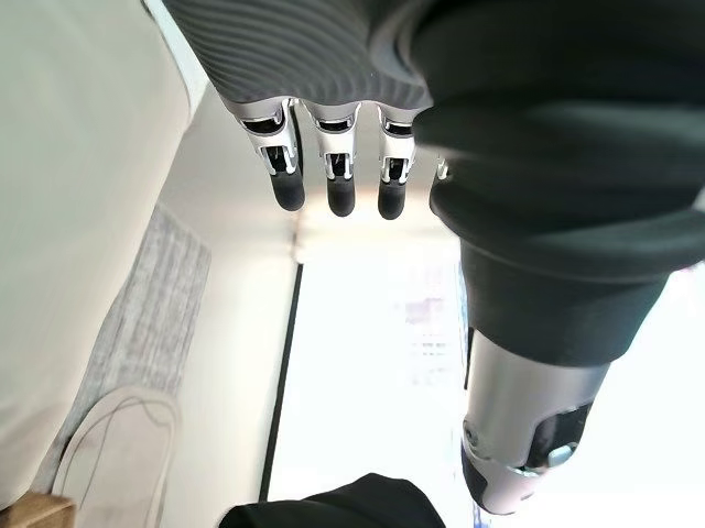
- Which one is more in the foreground, the surface at (401, 306) or the surface at (26, 101)?
- the surface at (26, 101)
- Which one is more in the foreground, the surface at (179, 299) or the surface at (411, 378)?
- the surface at (179, 299)
- Which one is more in the foreground, the surface at (110, 428) or the surface at (73, 204)?
- the surface at (73, 204)
- Taking depth into account, what's the distance between the surface at (179, 299) and the surface at (73, 204) in feet?
- ~3.0 ft
- How much distance lies between the surface at (410, 382) and the surface at (401, 306), point to point in feet?
- ~1.6 ft
